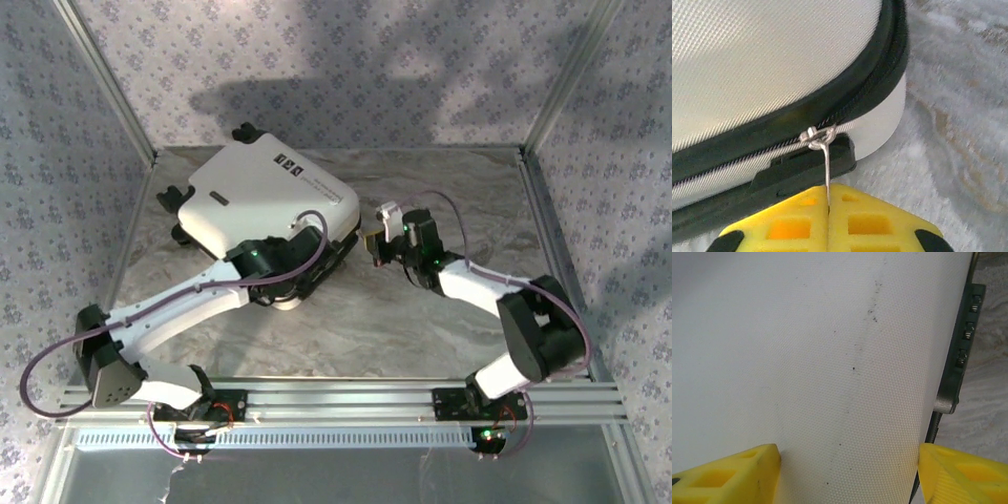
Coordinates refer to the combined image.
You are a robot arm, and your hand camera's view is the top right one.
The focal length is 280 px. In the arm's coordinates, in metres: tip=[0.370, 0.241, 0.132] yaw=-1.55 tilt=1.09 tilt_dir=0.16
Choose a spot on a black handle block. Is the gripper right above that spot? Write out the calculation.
Black handle block: pixel (804, 169)
Spot straight below the gripper: (875, 245)
Error right in the image ≈ -0.017 m
Error up in the image ≈ 0.019 m
Image right, in the arm's axes = (cos(yaw), sin(yaw)) = (cos(-1.55), sin(-1.55)) = (0.021, -1.000)
Image up, in the arm's axes = (-sin(yaw), cos(yaw)) = (1.000, 0.021)
Move = error right × image right + error up × image up = -0.017 × (0.021, -1.000) + 0.019 × (1.000, 0.021) = (0.019, 0.017) m
New position = tip + move = (0.370, 0.241) + (0.019, 0.017) = (0.389, 0.258) m
Distance to move = √(0.019² + 0.017²) = 0.025 m
Lined up (within 0.02 m)? 0.025 ≥ 0.02, so no
